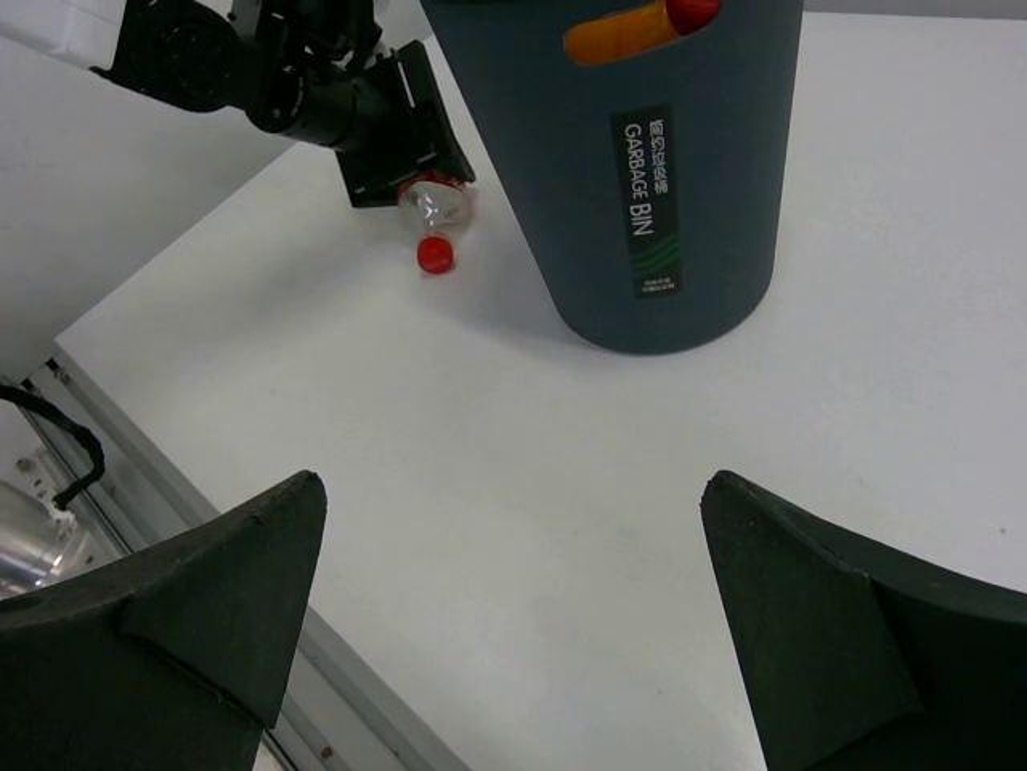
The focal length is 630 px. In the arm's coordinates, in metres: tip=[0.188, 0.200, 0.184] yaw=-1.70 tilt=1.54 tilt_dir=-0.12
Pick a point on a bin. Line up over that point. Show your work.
Bin: pixel (690, 177)
Where the gripper would land: (639, 693)
Offset right in the picture: about 0.068 m
Offset up in the picture: about 0.188 m
Picture right, in the arm's axes = (cos(yaw), sin(yaw)) = (cos(-1.70), sin(-1.70)) = (-0.129, -0.992)
Picture up, in the arm's axes = (-sin(yaw), cos(yaw)) = (0.992, -0.129)
Move = offset right * picture right + offset up * picture up = 0.068 * (-0.129, -0.992) + 0.188 * (0.992, -0.129) = (0.178, -0.092) m
New position = tip + move = (0.188, 0.200) + (0.178, -0.092) = (0.366, 0.108) m
Length of the move = sqrt(0.178^2 + (-0.092)^2) = 0.200 m
Already lined up (within 0.02 m)? 0.200 >= 0.02, so no
